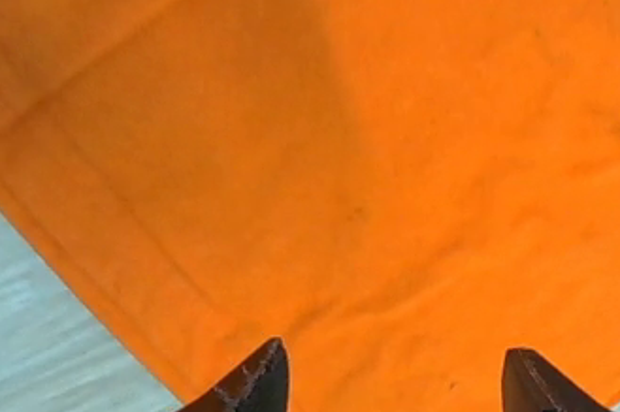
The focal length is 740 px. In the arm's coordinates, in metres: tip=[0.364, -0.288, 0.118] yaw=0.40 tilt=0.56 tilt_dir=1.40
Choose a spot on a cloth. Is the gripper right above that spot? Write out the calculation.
Cloth: at (407, 91)
Going straight down, the gripper lands at: (302, 205)
Error right in the image ≈ 0.034 m
Error up in the image ≈ 0.034 m
Image right, in the arm's axes = (cos(yaw), sin(yaw)) = (cos(0.40), sin(0.40)) = (0.921, 0.389)
Image up, in the arm's axes = (-sin(yaw), cos(yaw)) = (-0.389, 0.921)
Move = error right × image right + error up × image up = 0.034 × (0.921, 0.389) + 0.034 × (-0.389, 0.921) = (0.018, 0.045) m
Goal = tip + move = (0.364, -0.288) + (0.018, 0.045) = (0.382, -0.243) m
Distance to move = √(0.018² + 0.045²) = 0.048 m
Lined up (within 0.02 m)? 0.048 ≥ 0.02, so no
